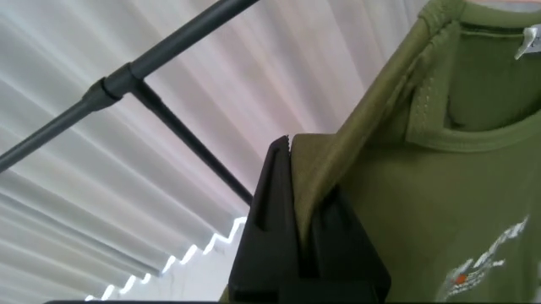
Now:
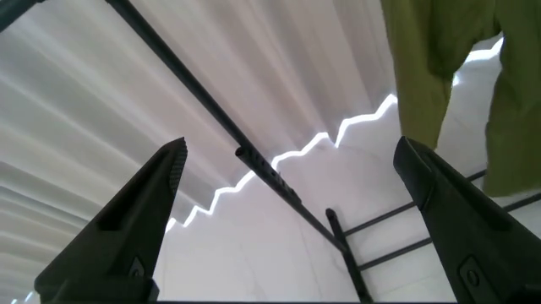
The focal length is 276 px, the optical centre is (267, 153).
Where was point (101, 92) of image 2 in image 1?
[137, 135]
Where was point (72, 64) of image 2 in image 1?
[115, 111]
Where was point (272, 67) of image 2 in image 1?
[295, 117]
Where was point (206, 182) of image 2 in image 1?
[227, 218]
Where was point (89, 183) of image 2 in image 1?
[119, 213]
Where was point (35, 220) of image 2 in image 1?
[69, 243]
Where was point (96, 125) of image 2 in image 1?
[130, 163]
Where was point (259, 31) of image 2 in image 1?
[284, 85]
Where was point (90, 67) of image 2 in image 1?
[130, 114]
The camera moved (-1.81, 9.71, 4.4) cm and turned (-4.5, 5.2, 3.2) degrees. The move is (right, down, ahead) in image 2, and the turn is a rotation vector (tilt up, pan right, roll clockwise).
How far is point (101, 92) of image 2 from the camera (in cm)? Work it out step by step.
In image 1: (137, 135)
Lens distortion: small
Corrected for the turn = (137, 135) rotated by (4.5, -5.2, -3.2) degrees = (102, 120)
Disparity in y = 120 - 92 = 28 px
Pixels from centre = 120 - 153 = -33 px
Depth = (focal length * move down - pixels from centre * move ahead) / disparity = (276 * 9.71 - (-33) * 4.4) / 28 = (2679.96 - (-145.2)) / 28 = 2825.16 / 28 = 100.9 cm
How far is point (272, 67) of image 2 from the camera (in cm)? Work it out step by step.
In image 1: (295, 117)
Lens distortion: small
Corrected for the turn = (295, 117) rotated by (4.5, -5.2, -3.2) degrees = (267, 94)
Disparity in y = 94 - 67 = 27 px
Pixels from centre = 94 - 153 = -59 px
Depth = (focal length * move down - pixels from centre * move ahead) / disparity = (276 * 9.71 - (-59) * 4.4) / 27 = (2679.96 - (-259.6)) / 27 = 2939.56 / 27 = 108.9 cm
